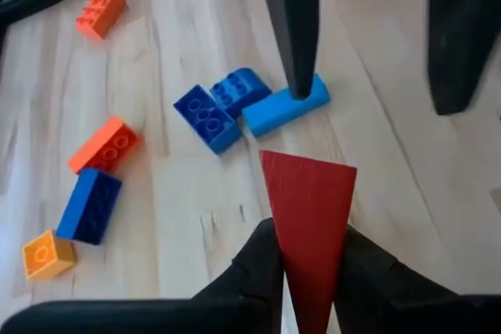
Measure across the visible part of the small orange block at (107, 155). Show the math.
True span ≈ 3.5 cm
Opposite edges: (90, 139), (118, 165)
Span in the image = sqrt((118 - 90)^2 + (165 - 139)^2) = 38 px
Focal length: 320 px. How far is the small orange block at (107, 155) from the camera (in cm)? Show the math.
Depth = focal length * true span / span in the image = 320 * 3.5 / 38 = 29.5 cm
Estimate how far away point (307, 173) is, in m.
0.082
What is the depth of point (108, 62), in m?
0.385
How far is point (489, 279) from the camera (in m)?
0.206
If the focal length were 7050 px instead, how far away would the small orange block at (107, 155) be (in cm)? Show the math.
Depth = focal length * true span / span in the image = 7050 * 3.5 / 38 = 649.3 cm
